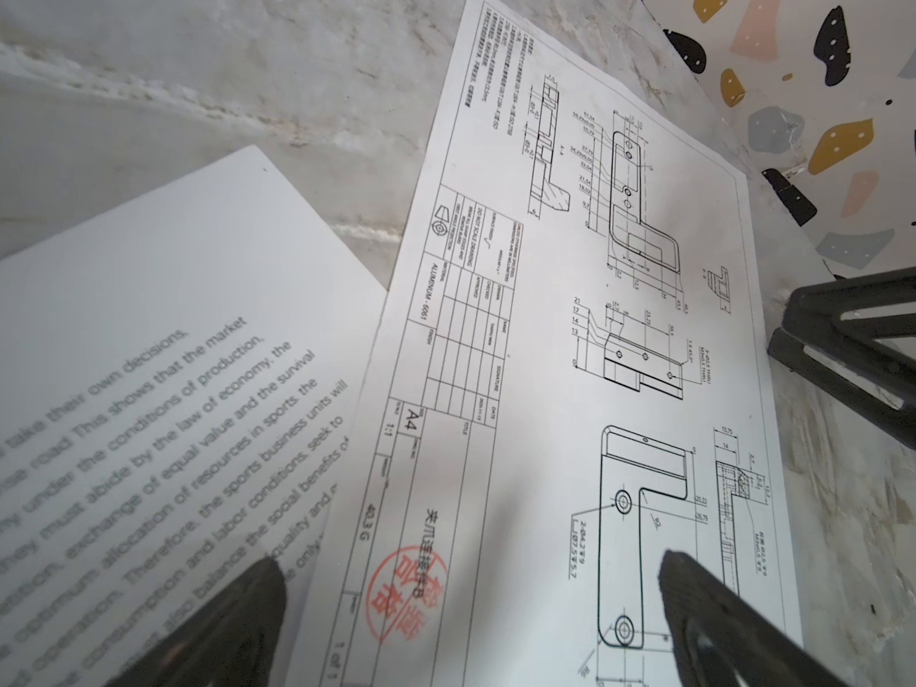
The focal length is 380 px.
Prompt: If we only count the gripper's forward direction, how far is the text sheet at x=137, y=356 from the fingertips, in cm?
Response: 2.8 cm

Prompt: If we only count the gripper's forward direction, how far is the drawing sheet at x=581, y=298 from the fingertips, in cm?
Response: 10.0 cm

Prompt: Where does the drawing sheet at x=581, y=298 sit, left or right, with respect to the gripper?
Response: right

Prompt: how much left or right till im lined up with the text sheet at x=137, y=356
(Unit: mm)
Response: left 84 mm

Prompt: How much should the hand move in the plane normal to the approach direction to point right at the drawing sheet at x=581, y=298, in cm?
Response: right 5.1 cm; up 3.5 cm

